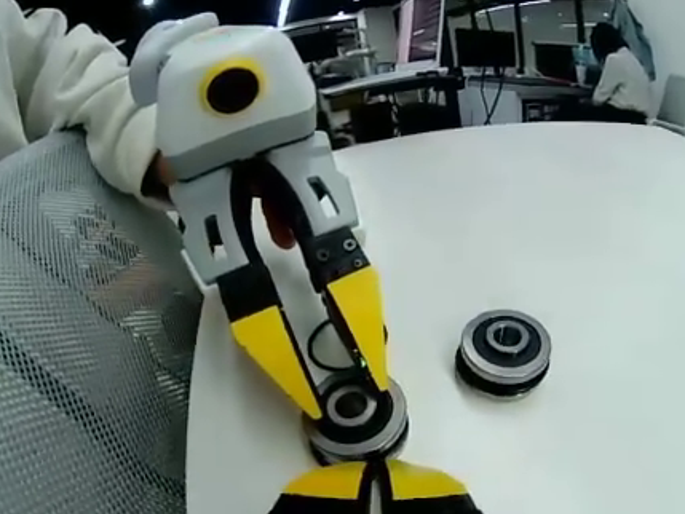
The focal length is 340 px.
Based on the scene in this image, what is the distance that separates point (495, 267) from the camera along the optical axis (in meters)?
0.206

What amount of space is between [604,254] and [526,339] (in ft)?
0.449

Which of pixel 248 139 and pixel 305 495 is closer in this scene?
pixel 305 495

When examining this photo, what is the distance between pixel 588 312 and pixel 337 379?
0.145 meters

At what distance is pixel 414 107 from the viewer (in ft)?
7.586

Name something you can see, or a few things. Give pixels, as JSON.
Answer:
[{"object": "grey mesh chair", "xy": [16, 391]}]

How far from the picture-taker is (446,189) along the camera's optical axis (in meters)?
0.331

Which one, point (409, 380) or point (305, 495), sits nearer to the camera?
point (305, 495)

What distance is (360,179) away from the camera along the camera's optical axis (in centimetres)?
40.4

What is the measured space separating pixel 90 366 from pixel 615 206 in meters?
0.436

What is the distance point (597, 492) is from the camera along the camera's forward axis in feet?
0.245

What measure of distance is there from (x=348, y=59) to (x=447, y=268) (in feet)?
11.298

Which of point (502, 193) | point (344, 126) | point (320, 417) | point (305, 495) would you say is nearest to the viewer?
point (305, 495)

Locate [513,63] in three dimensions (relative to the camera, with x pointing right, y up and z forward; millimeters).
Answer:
(1180, 1453, 1927)

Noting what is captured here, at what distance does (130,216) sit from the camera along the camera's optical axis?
245mm

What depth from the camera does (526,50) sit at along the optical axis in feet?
8.054

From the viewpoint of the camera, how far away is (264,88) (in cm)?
13.2

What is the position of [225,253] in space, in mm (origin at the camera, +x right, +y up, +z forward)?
(-51, 3, 141)
